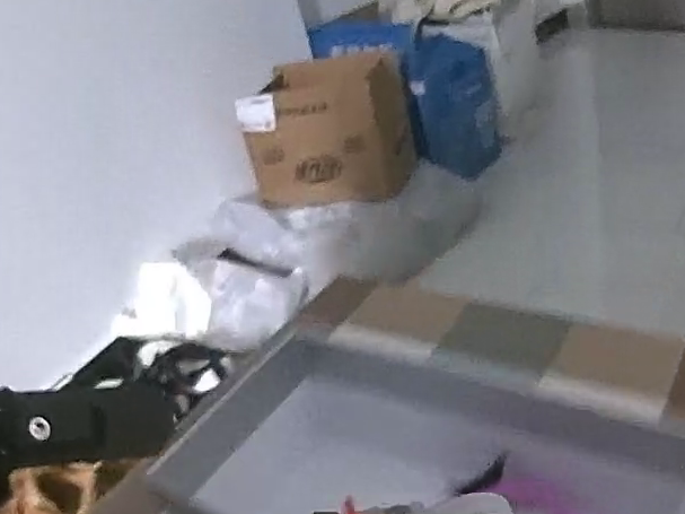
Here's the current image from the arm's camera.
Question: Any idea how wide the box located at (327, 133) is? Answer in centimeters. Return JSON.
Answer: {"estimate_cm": 28.5}

